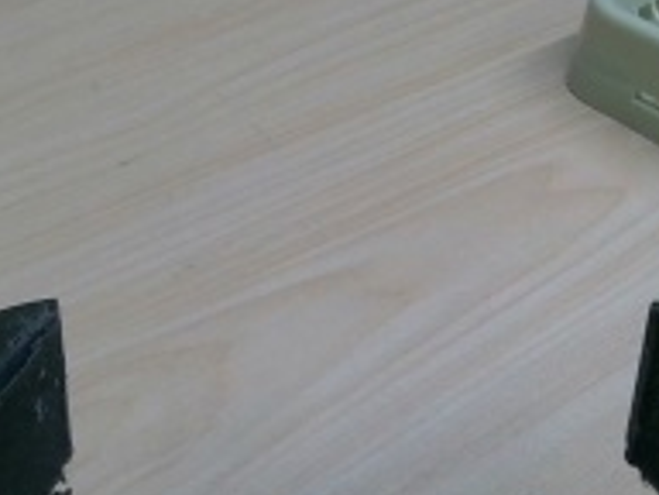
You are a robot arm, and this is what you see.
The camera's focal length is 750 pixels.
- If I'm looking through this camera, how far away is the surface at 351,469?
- 18.0 cm.
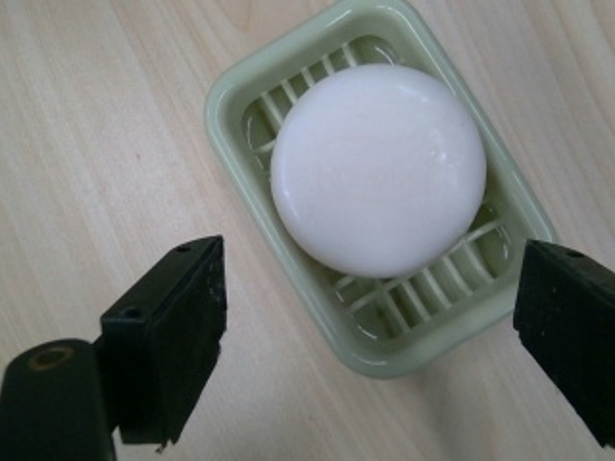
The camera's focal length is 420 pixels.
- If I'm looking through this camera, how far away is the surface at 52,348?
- 6.7 cm.
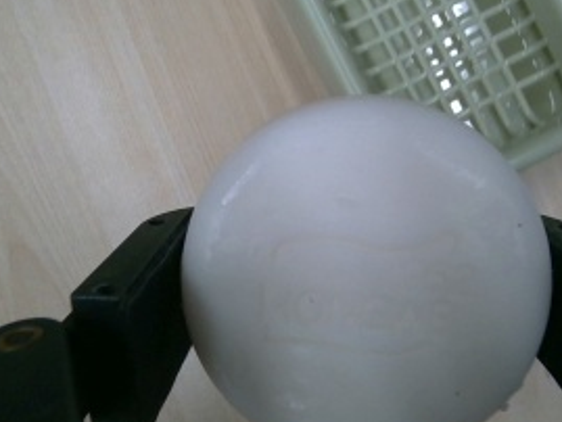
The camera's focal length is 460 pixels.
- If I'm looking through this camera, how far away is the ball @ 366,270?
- 6.5 cm.
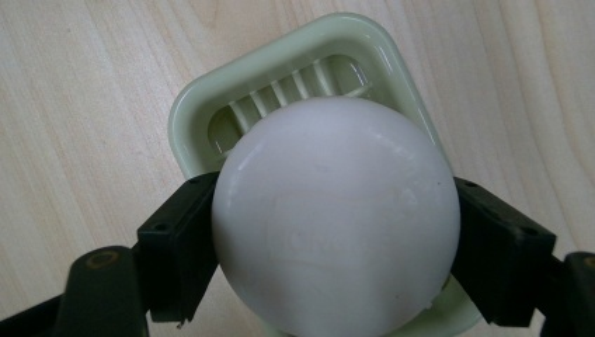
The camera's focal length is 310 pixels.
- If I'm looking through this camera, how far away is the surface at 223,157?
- 11.7 cm.
